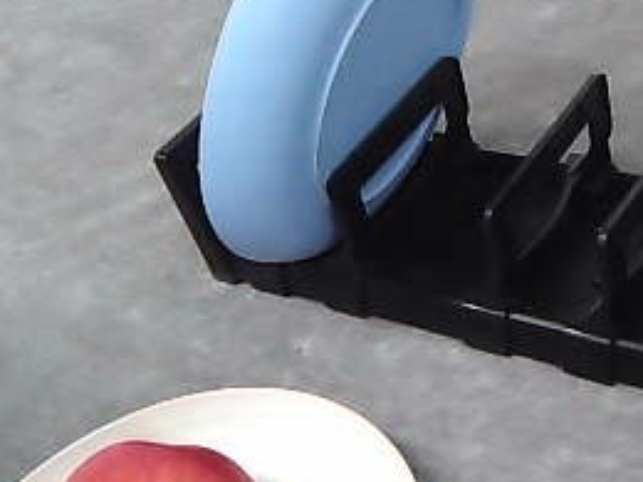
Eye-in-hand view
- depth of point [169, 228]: 645 millimeters
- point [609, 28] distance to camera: 669 millimeters
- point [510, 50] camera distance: 683 millimeters
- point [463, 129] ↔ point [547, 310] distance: 133 millimeters
